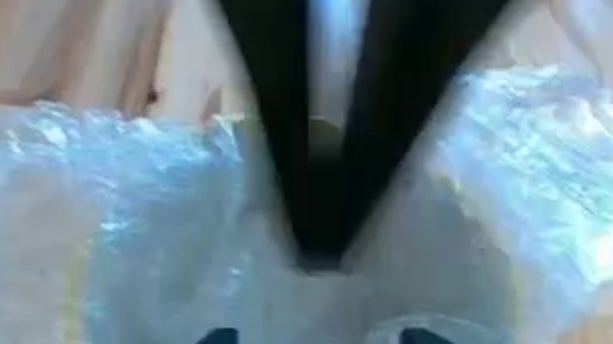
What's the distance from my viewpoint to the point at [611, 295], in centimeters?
26.2 centimeters, roughly.
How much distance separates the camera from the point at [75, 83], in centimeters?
I'd say 30.6 centimeters.
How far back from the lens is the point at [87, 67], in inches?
Depth: 12.4 inches.
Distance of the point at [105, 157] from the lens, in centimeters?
Its depth is about 27.5 centimeters.
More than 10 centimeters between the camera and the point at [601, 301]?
Yep.
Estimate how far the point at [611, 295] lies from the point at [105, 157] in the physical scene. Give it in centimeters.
Roughly 21.4 centimeters.
